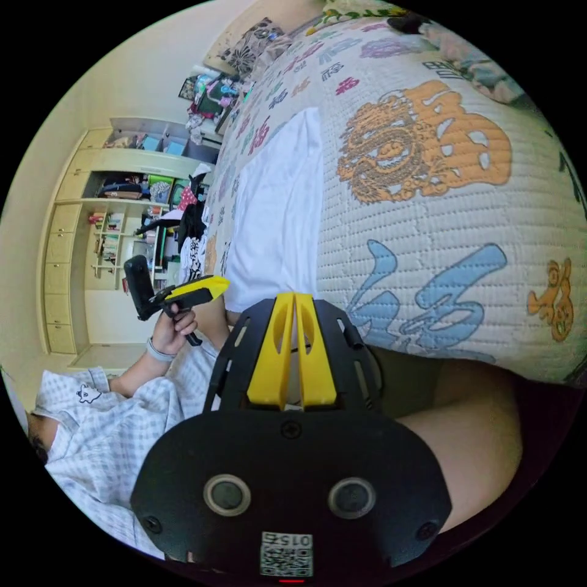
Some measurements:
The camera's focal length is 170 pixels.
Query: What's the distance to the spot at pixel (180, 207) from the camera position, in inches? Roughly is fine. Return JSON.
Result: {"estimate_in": 46}
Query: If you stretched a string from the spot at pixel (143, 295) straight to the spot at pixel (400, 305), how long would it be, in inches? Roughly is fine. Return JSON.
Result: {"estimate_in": 14}
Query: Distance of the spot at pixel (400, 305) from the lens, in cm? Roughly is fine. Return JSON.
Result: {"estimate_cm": 13}
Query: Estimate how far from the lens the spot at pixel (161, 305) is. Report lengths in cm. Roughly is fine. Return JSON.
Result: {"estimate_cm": 23}
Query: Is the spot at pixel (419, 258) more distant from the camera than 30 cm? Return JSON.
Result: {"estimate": false}
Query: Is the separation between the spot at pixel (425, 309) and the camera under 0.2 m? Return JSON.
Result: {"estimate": true}
